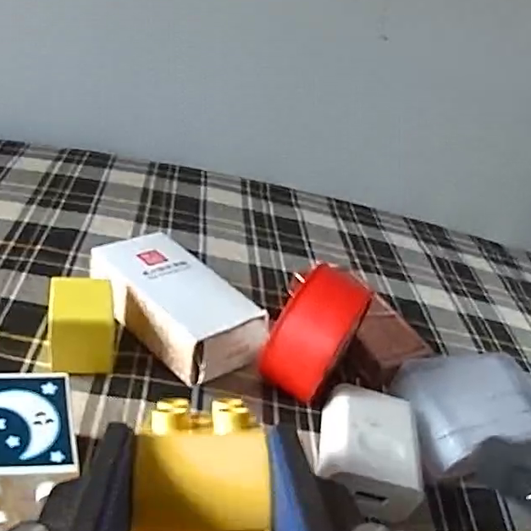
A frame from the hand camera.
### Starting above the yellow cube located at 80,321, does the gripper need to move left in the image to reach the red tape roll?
No

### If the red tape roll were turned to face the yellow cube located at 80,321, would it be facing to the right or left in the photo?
Left

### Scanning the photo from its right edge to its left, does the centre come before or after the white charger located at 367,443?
After

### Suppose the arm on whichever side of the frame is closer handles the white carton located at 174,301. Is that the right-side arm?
No

